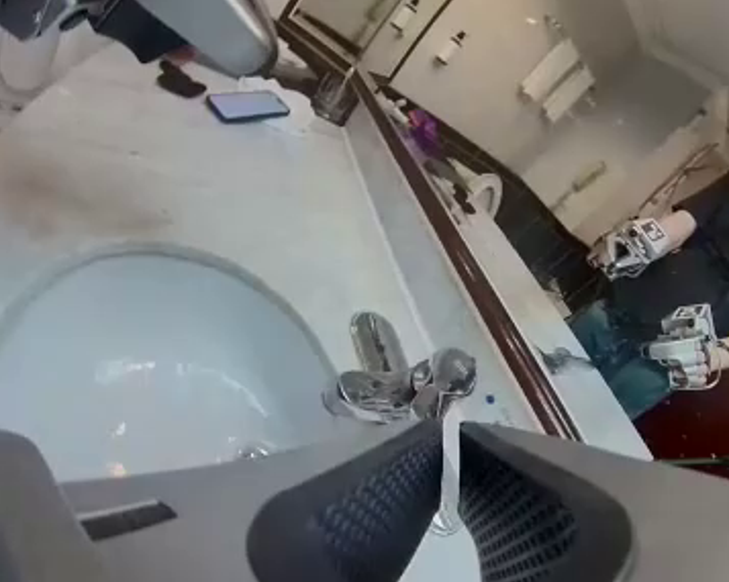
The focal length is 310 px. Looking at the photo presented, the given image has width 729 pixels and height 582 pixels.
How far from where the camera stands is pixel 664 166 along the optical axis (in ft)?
3.873

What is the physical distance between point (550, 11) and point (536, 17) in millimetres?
90

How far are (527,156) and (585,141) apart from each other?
379mm

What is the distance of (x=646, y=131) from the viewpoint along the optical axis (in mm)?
1111

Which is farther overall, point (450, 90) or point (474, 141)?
point (474, 141)

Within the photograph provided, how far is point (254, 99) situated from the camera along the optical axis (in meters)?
0.582

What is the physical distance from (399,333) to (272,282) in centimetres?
17.6

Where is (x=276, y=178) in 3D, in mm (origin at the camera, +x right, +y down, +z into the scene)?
(-153, -185, 512)

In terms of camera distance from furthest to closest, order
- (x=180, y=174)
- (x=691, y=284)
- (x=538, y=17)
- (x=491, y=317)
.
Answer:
(x=538, y=17) → (x=691, y=284) → (x=180, y=174) → (x=491, y=317)

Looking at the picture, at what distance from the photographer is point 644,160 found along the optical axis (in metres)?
1.142

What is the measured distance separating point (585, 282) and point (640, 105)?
4.392 feet

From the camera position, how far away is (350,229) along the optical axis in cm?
53.0

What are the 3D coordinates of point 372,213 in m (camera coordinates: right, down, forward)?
(0.013, -0.151, 0.598)

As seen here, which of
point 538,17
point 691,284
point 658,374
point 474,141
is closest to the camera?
point 691,284

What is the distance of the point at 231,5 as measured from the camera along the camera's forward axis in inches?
3.91

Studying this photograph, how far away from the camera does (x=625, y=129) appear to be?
3.944ft

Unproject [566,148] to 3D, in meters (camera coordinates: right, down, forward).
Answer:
(1.218, -0.894, 1.506)

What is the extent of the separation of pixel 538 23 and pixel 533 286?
131.5 centimetres

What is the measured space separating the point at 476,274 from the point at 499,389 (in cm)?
14.6

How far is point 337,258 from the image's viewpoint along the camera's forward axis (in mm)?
466

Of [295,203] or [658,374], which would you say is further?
[658,374]

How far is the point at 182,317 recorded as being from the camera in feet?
1.064
